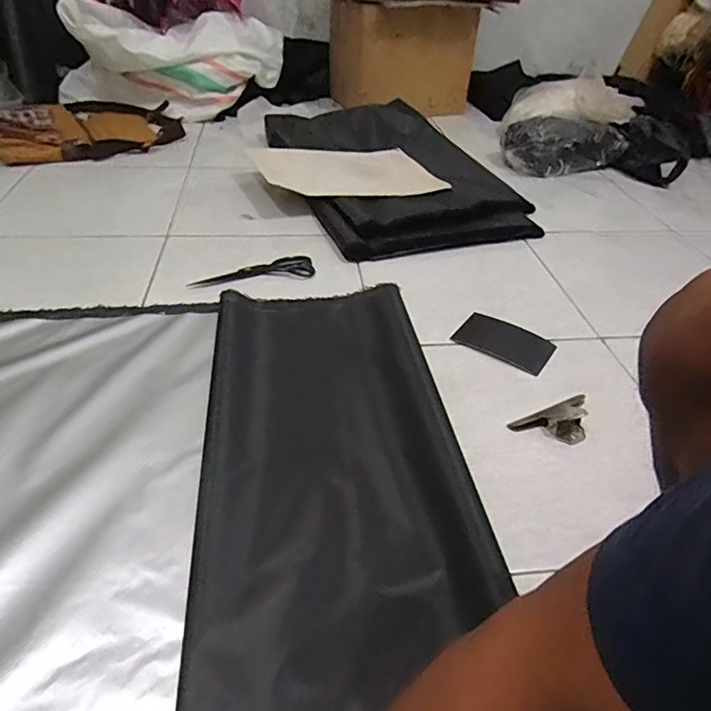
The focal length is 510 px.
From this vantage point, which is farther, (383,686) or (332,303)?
(332,303)

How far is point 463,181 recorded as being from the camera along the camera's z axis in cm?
136.4

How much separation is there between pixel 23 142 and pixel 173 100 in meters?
0.48

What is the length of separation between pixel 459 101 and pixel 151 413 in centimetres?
171.0

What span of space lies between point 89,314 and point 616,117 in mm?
1556

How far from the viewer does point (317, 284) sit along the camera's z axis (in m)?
0.98

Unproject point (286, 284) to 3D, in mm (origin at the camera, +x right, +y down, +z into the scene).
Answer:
(-132, -135, 968)

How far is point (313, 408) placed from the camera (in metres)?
0.70

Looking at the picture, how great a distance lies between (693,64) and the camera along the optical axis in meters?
2.25

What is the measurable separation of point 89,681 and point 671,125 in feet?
6.35

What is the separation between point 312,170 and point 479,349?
75.4 cm

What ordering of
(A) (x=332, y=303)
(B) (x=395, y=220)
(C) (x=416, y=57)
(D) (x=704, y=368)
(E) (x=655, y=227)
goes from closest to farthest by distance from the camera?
(D) (x=704, y=368) → (A) (x=332, y=303) → (B) (x=395, y=220) → (E) (x=655, y=227) → (C) (x=416, y=57)

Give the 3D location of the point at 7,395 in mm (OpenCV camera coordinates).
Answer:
(-475, 54, 694)

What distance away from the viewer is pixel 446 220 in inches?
45.94

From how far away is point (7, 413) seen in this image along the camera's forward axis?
26.49 inches

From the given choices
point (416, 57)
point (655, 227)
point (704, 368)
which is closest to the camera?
point (704, 368)

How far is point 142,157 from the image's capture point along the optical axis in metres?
1.44

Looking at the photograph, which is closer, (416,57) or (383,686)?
(383,686)

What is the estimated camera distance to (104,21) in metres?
1.50

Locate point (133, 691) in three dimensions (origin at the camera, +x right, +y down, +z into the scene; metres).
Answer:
(-0.201, 0.303, 0.459)

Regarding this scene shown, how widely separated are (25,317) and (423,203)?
0.90 m

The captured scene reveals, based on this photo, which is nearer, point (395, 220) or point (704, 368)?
point (704, 368)

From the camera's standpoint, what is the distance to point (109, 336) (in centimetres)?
81.4
